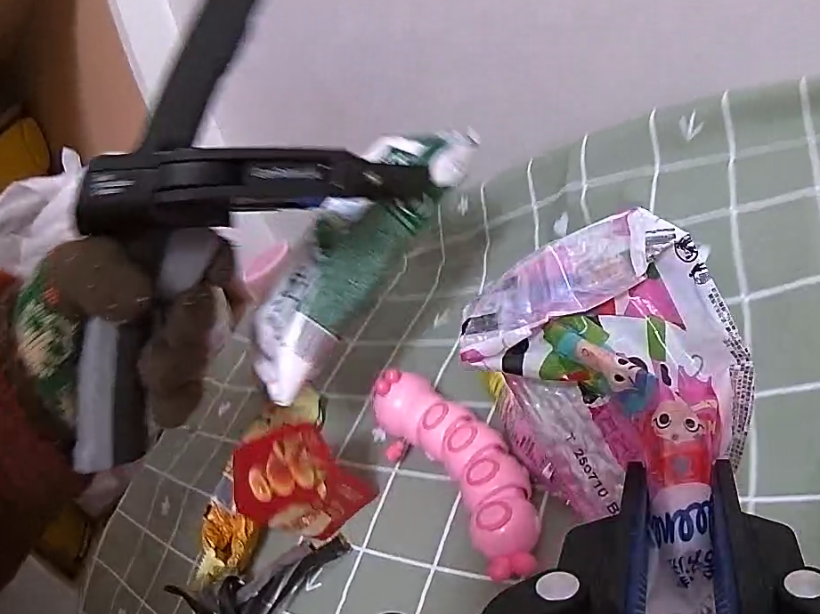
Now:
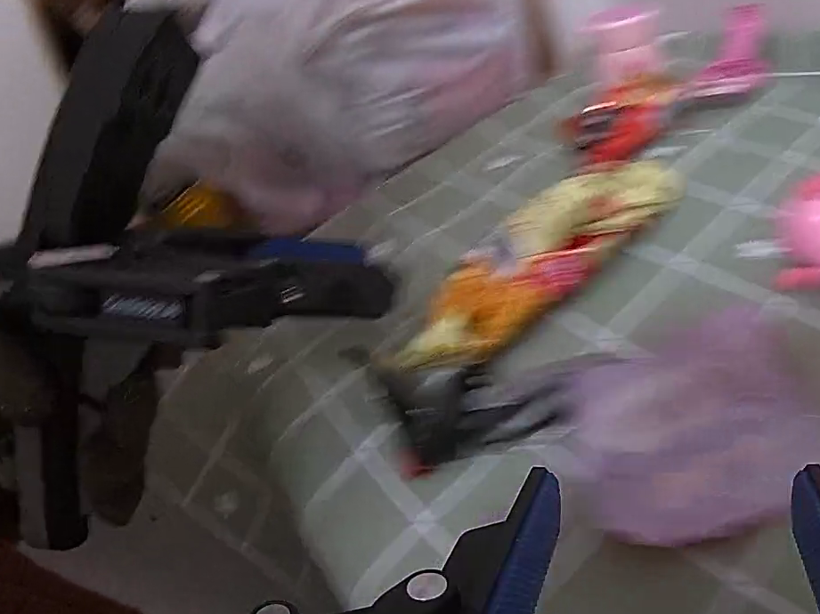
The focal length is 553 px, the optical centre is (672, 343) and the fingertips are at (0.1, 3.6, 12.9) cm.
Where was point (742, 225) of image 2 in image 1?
[371, 416]
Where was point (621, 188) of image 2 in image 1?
[288, 417]
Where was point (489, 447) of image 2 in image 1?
out of view
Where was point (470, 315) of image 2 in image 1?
[222, 543]
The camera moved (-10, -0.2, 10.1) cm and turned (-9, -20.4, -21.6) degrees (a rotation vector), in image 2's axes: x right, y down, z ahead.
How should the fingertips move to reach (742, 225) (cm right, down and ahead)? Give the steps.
In image 1: (371, 416)
Lens distortion: too large to triangulate
Depth by eye: about 25.0 cm
Right of the camera: about 3.2 cm
Down from the camera: about -5.5 cm
From the fingertips = (right, down, depth) - fingertips = (3.2, -5.5, 25.0) - (0.1, 3.6, 12.9) = (3.1, -9.1, 12.1) cm
Between the fingers? no
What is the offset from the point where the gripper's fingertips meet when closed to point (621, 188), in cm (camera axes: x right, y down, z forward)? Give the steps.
In image 1: (288, 417)
Lens distortion: too large to triangulate
Depth by eye: about 25.7 cm
Right of the camera: about -2.4 cm
Down from the camera: about -7.5 cm
From the fingertips = (right, down, depth) - fingertips = (-2.4, -7.5, 25.7) - (0.1, 3.6, 12.9) = (-2.5, -11.1, 12.8) cm
Between the fingers? no
